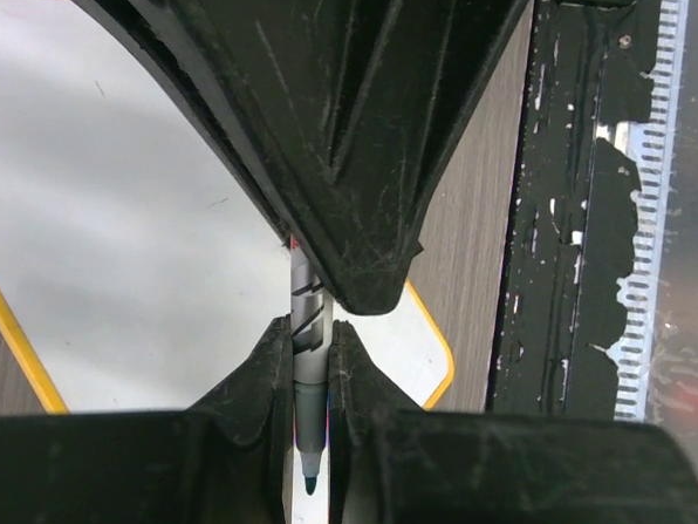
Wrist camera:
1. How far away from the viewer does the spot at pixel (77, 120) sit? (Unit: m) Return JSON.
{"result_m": 0.262}
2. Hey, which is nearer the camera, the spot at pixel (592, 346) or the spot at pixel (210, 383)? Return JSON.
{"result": "spot at pixel (210, 383)"}
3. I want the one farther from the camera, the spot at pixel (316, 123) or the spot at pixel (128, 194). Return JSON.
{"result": "spot at pixel (128, 194)"}
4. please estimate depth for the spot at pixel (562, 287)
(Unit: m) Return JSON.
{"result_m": 0.444}
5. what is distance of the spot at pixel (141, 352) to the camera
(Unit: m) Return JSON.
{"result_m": 0.230}
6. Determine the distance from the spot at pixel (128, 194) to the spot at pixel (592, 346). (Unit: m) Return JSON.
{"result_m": 0.383}
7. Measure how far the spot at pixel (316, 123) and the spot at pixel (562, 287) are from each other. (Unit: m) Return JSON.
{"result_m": 0.404}
